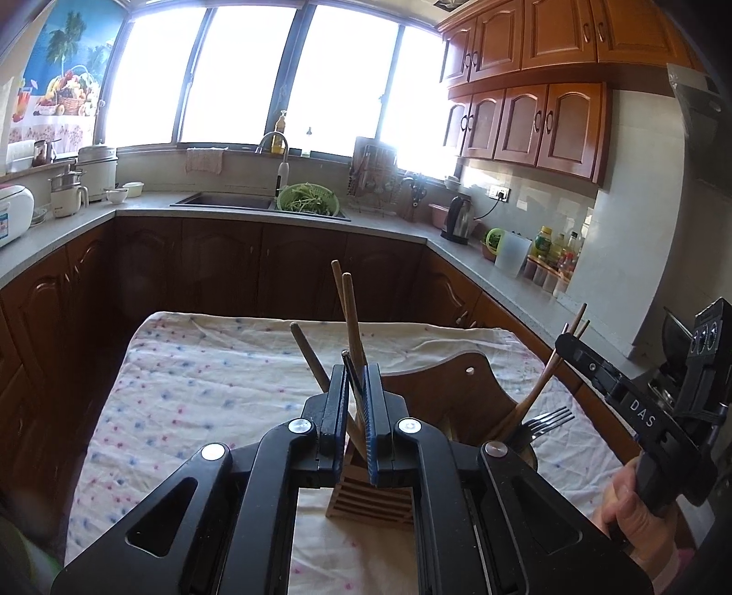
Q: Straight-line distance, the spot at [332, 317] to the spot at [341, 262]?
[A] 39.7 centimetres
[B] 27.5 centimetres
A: [B] 27.5 centimetres
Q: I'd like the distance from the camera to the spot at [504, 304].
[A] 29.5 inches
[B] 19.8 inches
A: [A] 29.5 inches
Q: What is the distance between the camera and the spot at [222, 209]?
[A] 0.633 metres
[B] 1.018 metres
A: [B] 1.018 metres
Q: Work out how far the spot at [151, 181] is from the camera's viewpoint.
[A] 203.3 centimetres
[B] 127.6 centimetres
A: [B] 127.6 centimetres
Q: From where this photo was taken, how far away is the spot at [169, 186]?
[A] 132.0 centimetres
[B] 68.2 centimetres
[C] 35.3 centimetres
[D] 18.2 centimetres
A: [A] 132.0 centimetres
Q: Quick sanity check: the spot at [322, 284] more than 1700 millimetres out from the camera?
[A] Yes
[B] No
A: [B] No
